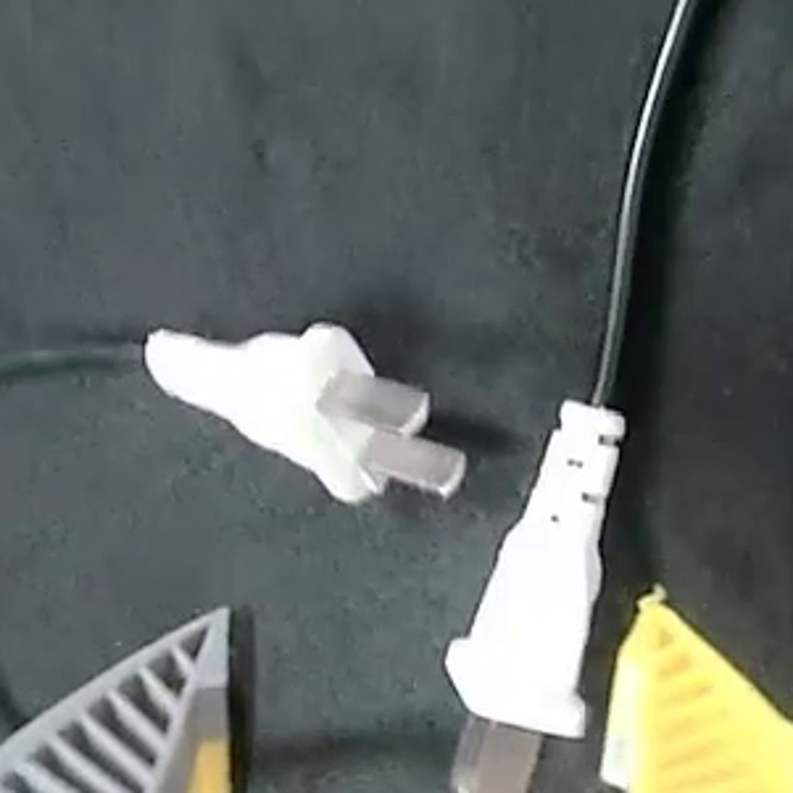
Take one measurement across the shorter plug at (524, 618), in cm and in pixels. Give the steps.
Physical size ~ 3.3 cm
Edges: (510, 726), (548, 444)
Size in pixels = sqrt((548 - 510)**2 + (726 - 444)**2) = 285 px
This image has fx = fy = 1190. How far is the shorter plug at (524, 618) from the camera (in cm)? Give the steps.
Distance = focal length * physical size / size in pixels = 1190 * 3.3 / 285 = 13.8 cm
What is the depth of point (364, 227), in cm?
15.4
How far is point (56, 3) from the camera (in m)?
0.172
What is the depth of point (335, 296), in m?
0.158
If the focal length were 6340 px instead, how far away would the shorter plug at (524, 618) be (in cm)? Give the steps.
Distance = focal length * physical size / size in pixels = 6340 * 3.3 / 285 = 73.4 cm
